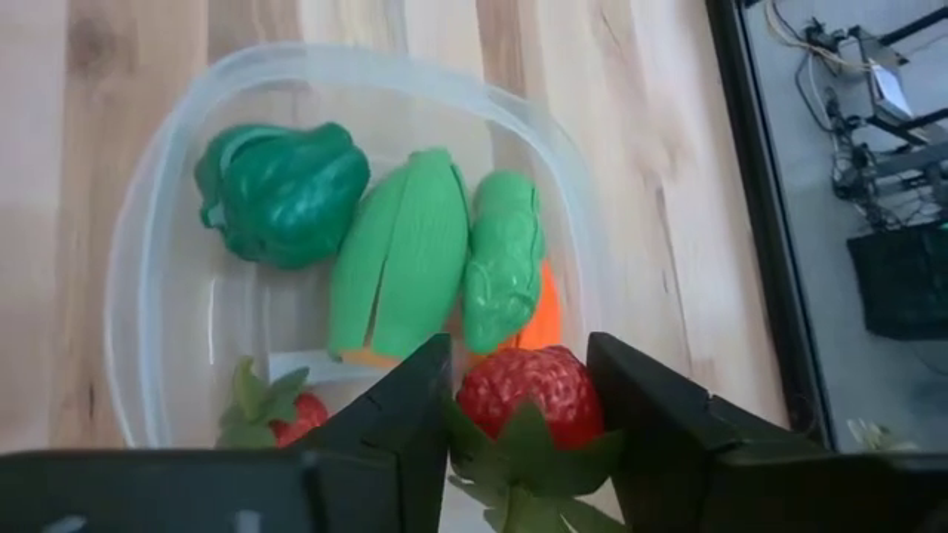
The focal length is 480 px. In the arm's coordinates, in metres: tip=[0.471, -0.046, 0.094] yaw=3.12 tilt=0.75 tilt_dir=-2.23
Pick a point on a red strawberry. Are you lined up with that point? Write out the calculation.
Red strawberry: at (529, 393)
Spot straight below the gripper: (523, 351)
Offset right in the image ≈ -0.012 m
Offset up in the image ≈ -0.008 m
Image right, in the arm's axes = (cos(yaw), sin(yaw)) = (cos(3.12), sin(3.12)) = (-1.000, 0.022)
Image up, in the arm's axes = (-sin(yaw), cos(yaw)) = (-0.022, -1.000)
Move = offset right * image right + offset up * image up = -0.012 * (-1.000, 0.022) + (-0.008) * (-0.022, -1.000) = (0.012, 0.008) m
Goal = tip + move = (0.471, -0.046) + (0.012, 0.008) = (0.483, -0.038) m
Distance to move = sqrt(0.012^2 + 0.008^2) = 0.014 m
Lined up (within 0.02 m)? 0.014 < 0.02, so yes
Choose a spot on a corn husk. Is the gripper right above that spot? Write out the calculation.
Corn husk: at (400, 253)
Spot straight below the gripper: (523, 351)
Offset right in the image ≈ -0.010 m
Offset up in the image ≈ 0.035 m
Image right, in the arm's axes = (cos(yaw), sin(yaw)) = (cos(3.12), sin(3.12)) = (-1.000, 0.022)
Image up, in the arm's axes = (-sin(yaw), cos(yaw)) = (-0.022, -1.000)
Move = offset right * image right + offset up * image up = -0.010 * (-1.000, 0.022) + 0.035 * (-0.022, -1.000) = (0.009, -0.035) m
Goal = tip + move = (0.471, -0.046) + (0.009, -0.035) = (0.480, -0.081) m
Distance to move = sqrt(0.009^2 + (-0.035)^2) = 0.036 m
Lined up (within 0.02 m)? 0.036 >= 0.02, so no
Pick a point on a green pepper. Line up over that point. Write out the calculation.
Green pepper: at (282, 188)
Spot straight below the gripper: (523, 351)
Offset right in the image ≈ -0.047 m
Offset up in the image ≈ 0.051 m
Image right, in the arm's axes = (cos(yaw), sin(yaw)) = (cos(3.12), sin(3.12)) = (-1.000, 0.022)
Image up, in the arm's axes = (-sin(yaw), cos(yaw)) = (-0.022, -1.000)
Move = offset right * image right + offset up * image up = -0.047 * (-1.000, 0.022) + 0.051 * (-0.022, -1.000) = (0.046, -0.052) m
Goal = tip + move = (0.471, -0.046) + (0.046, -0.052) = (0.517, -0.098) m
Distance to move = sqrt(0.046^2 + (-0.052)^2) = 0.069 m
Lined up to begin with (within 0.02 m)? 0.069 >= 0.02, so no
